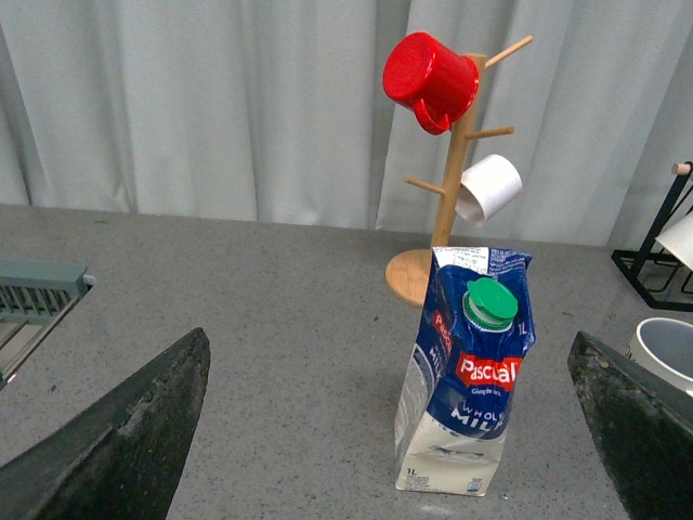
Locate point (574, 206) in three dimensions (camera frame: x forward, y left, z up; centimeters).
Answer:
(67.9, -36.0, 9.5)

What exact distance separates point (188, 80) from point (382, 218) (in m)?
0.346

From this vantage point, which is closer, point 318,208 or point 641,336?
point 641,336

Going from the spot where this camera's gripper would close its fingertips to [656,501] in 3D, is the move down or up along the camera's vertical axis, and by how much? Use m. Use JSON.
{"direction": "down", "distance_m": 0.023}

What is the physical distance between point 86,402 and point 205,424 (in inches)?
4.71

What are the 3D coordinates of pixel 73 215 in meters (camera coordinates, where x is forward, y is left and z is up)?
(0.698, 0.445, 0.084)

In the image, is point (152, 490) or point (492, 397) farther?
point (492, 397)

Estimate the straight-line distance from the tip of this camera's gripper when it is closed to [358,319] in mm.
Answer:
429

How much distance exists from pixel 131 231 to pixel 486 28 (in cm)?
58.6

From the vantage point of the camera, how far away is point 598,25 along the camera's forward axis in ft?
1.783

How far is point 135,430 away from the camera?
7.0 cm

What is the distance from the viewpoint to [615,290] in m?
0.612

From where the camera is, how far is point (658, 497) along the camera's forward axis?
7.5 cm

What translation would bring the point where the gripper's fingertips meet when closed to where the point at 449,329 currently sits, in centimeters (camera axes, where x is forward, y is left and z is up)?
(15.7, -5.2, -1.9)

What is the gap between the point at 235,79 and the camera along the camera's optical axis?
0.595 metres

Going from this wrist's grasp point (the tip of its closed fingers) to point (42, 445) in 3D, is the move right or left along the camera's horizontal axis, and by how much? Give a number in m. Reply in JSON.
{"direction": "left", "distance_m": 0.055}

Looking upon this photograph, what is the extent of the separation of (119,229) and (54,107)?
193 mm

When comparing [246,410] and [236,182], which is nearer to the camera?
[246,410]

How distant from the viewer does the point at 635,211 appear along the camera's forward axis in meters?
0.703

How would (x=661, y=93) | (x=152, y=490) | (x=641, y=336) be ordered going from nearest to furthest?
1. (x=152, y=490)
2. (x=641, y=336)
3. (x=661, y=93)

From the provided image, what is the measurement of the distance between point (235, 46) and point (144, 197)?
289 mm

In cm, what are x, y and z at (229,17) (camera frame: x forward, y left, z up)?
(55.6, 15.2, 32.2)

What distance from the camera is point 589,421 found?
0.092 m

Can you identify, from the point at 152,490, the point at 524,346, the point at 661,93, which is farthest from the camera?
the point at 661,93

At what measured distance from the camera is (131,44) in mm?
579

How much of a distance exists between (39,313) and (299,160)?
0.424 meters

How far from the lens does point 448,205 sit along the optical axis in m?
0.522
